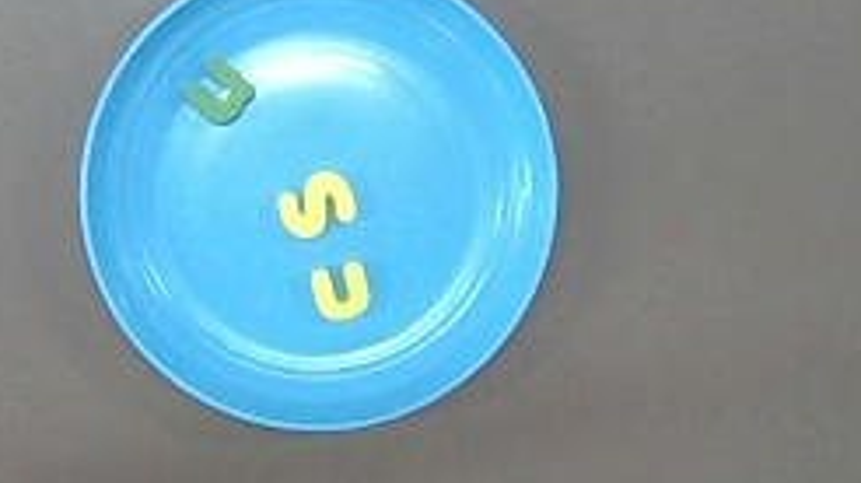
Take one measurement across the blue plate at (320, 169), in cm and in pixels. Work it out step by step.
True span ≈ 19.6 cm
Edges: (82, 192), (554, 192)
Span in pixels = 554 − 82 = 472 px
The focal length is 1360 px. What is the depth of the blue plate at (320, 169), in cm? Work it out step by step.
Depth = focal length × true span / span in pixels = 1360 × 19.6 / 472 = 56.5 cm
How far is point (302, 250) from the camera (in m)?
0.581
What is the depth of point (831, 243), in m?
0.588
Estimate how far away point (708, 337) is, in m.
0.594
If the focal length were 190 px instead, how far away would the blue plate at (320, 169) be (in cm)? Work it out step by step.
Depth = focal length × true span / span in pixels = 190 × 19.6 / 472 = 7.9 cm
